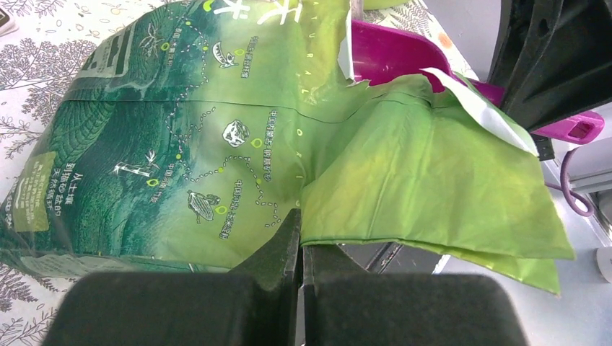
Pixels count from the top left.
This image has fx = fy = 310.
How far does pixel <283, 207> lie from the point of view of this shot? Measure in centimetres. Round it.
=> Somewhere near 15 centimeters.
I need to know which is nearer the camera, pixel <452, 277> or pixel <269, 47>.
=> pixel <452, 277>
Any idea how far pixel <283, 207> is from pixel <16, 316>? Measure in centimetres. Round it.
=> 23 centimeters
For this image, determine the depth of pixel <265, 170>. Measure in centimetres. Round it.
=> Somewhere near 16 centimeters.
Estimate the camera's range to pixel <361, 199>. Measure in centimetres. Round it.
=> 11 centimeters.
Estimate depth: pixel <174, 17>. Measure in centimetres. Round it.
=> Looks like 19 centimeters.
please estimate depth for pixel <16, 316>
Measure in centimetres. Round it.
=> It's 22 centimeters away.
